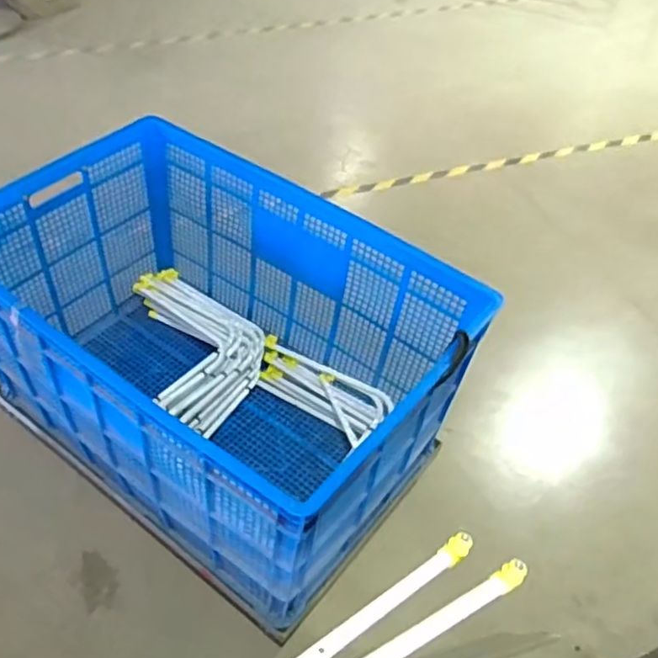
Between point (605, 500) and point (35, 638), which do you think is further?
point (605, 500)

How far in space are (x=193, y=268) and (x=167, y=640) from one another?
1.132 metres

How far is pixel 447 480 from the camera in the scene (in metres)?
1.967

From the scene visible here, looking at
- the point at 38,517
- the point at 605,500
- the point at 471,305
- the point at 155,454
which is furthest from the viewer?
the point at 605,500

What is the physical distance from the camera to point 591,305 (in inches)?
107.88

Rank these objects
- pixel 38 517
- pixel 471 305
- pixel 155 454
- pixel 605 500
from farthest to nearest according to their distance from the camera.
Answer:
pixel 605 500 > pixel 38 517 > pixel 471 305 > pixel 155 454

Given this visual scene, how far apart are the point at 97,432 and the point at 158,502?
0.216 meters

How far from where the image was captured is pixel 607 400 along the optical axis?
2.513m

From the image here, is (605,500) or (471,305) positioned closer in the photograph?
(471,305)

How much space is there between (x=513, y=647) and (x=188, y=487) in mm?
906

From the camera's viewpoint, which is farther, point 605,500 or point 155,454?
point 605,500

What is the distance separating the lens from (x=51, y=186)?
1.551 metres

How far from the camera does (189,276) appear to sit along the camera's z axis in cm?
203.9

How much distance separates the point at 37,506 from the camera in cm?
159.9

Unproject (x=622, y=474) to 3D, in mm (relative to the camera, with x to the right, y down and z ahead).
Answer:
(851, 443, 1877)

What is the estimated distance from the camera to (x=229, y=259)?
189.9cm

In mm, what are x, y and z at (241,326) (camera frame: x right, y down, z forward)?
(-260, 3, 1795)

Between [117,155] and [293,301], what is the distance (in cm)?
61.0

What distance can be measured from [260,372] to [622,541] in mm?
1098

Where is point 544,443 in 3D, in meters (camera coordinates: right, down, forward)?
(0.873, 0.490, 2.613)

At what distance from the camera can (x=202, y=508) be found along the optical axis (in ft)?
3.878

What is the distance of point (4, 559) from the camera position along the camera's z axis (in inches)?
59.42

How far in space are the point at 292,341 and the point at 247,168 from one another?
509mm
